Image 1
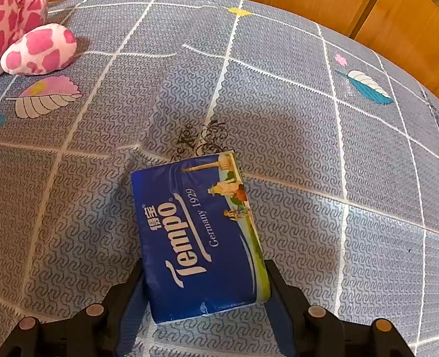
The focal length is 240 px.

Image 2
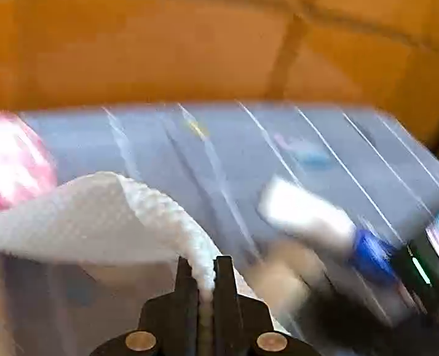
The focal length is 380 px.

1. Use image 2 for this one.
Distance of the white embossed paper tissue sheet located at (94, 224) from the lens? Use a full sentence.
The range from the camera to the white embossed paper tissue sheet located at (94, 224) is 13.8 centimeters.
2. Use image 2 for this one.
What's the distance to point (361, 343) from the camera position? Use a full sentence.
Relative to the camera, point (361, 343) sits at a depth of 28.8 centimeters.
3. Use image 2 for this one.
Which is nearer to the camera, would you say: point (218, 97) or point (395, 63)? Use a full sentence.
Looking at point (218, 97) and point (395, 63), what sits nearer the lens is point (218, 97).
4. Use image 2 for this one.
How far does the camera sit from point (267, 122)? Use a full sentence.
Point (267, 122) sits 55.0 centimeters from the camera.
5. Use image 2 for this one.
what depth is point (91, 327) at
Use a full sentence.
The z-distance from the camera to point (91, 327) is 25.5 centimeters.
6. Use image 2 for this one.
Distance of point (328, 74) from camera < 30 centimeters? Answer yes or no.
no
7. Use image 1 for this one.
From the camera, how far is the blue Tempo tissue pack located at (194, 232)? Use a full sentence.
In camera coordinates, the blue Tempo tissue pack located at (194, 232) has a depth of 9.9 centimeters.
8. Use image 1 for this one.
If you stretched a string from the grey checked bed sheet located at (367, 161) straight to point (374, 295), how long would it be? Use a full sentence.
Measured in 3D, the distance from the grey checked bed sheet located at (367, 161) to point (374, 295) is 10.5 centimeters.
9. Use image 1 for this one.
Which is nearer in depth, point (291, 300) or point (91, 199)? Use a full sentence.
Weighing point (291, 300) against point (91, 199) for camera distance, the nearer is point (291, 300).
